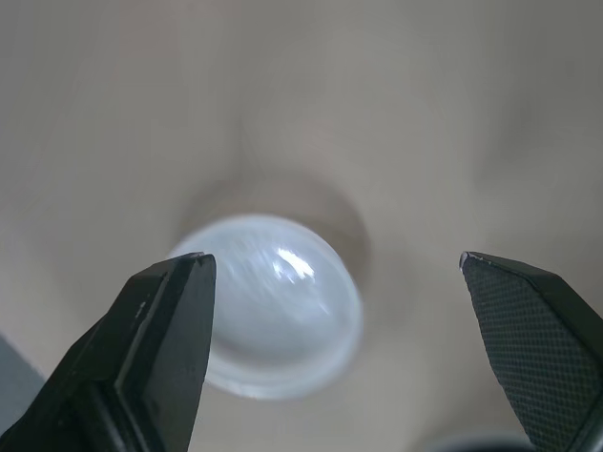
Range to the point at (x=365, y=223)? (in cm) ~12.0 centimetres
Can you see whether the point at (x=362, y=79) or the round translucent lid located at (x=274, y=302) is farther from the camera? the round translucent lid located at (x=274, y=302)
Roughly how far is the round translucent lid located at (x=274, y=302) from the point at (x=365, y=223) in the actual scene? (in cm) ~4.4 centimetres
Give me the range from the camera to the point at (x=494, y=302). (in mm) ~86 millimetres
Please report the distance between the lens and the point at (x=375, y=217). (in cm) ~11.9 centimetres
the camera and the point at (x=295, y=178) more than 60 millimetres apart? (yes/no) yes
